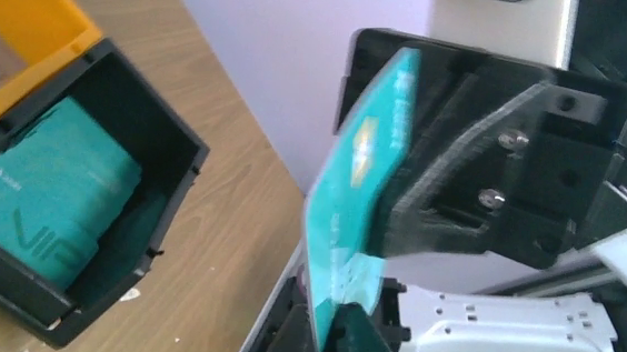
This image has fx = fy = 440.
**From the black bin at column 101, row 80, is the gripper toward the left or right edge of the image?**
right

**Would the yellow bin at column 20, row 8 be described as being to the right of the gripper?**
nope

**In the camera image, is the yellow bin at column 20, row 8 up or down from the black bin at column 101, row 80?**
up

